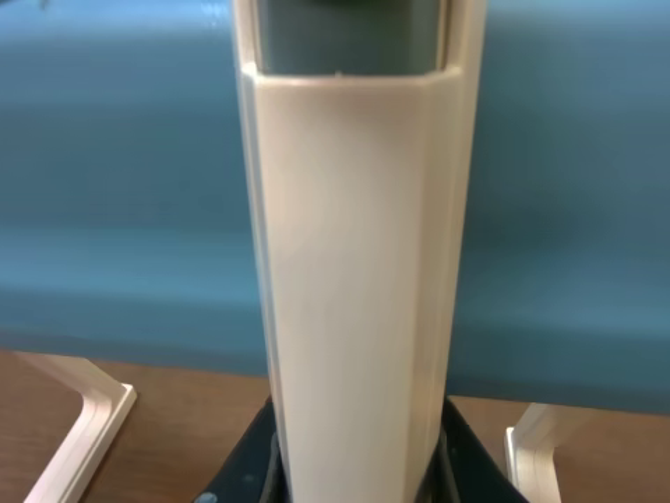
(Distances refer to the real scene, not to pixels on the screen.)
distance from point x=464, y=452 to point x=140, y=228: 73 millimeters
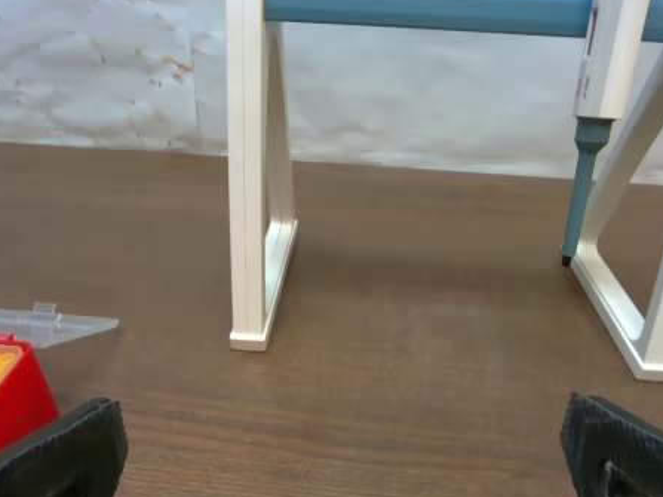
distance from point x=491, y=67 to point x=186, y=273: 410 millimeters
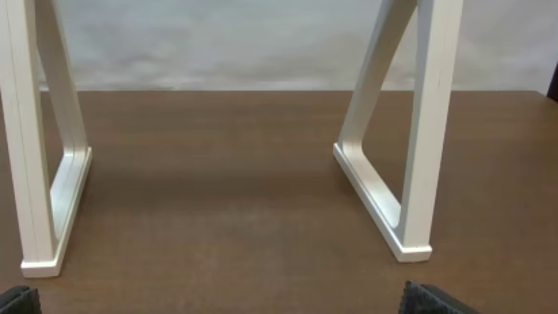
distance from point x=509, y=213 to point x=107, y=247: 366 millimeters
